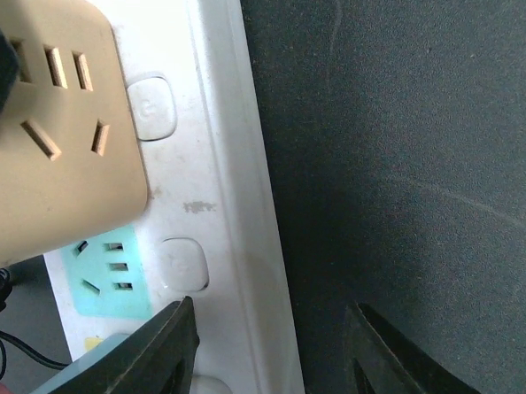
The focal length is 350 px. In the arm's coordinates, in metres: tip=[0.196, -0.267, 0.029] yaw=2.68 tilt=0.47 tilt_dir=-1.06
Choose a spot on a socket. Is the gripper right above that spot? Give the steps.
Socket: pixel (65, 181)
Where the gripper would land: (270, 320)
Error right in the picture ≈ -0.033 m
Error up in the picture ≈ 0.042 m
Picture right, in the arm's axes = (cos(yaw), sin(yaw)) = (cos(2.68), sin(2.68)) = (-0.895, 0.445)
Picture up, in the arm's axes = (-sin(yaw), cos(yaw)) = (-0.445, -0.895)
Move = error right * picture right + error up * picture up = -0.033 * (-0.895, 0.445) + 0.042 * (-0.445, -0.895) = (0.011, -0.052) m
New position = tip + move = (0.196, -0.267) + (0.011, -0.052) = (0.207, -0.319) m
Distance to move = sqrt(0.011^2 + (-0.052)^2) = 0.053 m
Lined up (within 0.02 m)? 0.053 >= 0.02, so no
